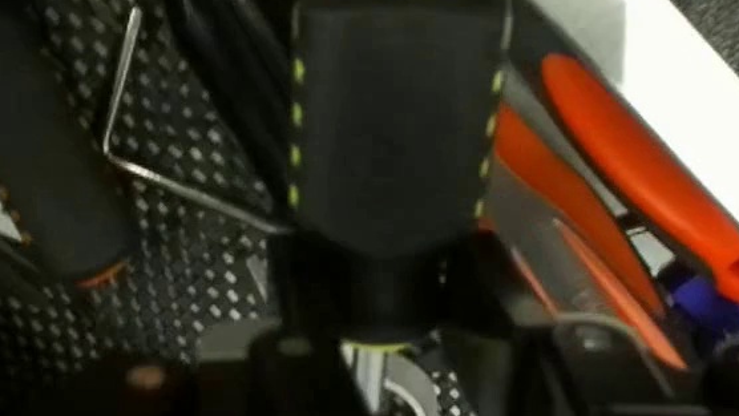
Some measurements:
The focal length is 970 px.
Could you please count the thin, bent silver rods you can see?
Just one.

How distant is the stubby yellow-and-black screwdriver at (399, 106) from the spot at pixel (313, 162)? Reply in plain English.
The segment joining the spot at pixel (313, 162) and the stubby yellow-and-black screwdriver at (399, 106) has a length of 1.6 cm.

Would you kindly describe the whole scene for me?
A black handle with yellow marks along its sides fills the middle of the view, above the dark, blurry gripper. Around it are a thin bent metal rod, another dark handle on the left, and several orange-red items on the right. Much of the surface beneath is dark with a pattern of small light specks.

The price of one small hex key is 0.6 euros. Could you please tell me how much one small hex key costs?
One small hex key costs 0.6 euros.

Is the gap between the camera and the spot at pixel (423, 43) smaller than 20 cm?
yes

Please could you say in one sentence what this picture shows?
It shows a close-up of tool-like items, including a black handle with yellow marks and some orange-red pieces, on a dark patterned surface.

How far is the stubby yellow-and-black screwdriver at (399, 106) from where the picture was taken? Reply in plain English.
The depth at the stubby yellow-and-black screwdriver at (399, 106) is 15.5 cm.

